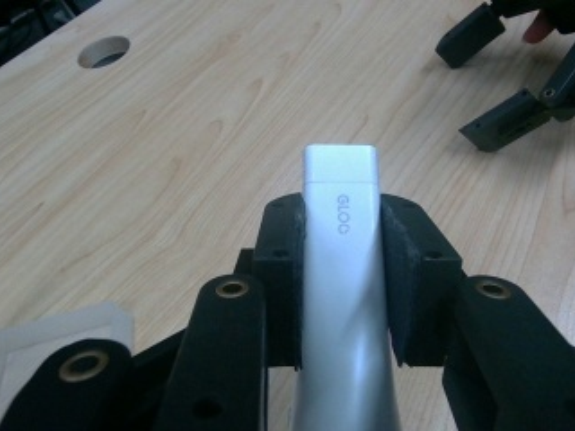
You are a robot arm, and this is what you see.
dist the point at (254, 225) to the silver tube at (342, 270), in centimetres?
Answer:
14.2 cm
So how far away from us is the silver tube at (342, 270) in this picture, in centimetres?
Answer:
8.8 cm
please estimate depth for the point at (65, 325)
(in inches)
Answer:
8.2 in
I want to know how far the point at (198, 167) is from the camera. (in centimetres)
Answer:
26.0 cm
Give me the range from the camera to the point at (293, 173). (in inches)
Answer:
9.6 in
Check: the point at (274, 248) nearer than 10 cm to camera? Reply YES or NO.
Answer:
YES
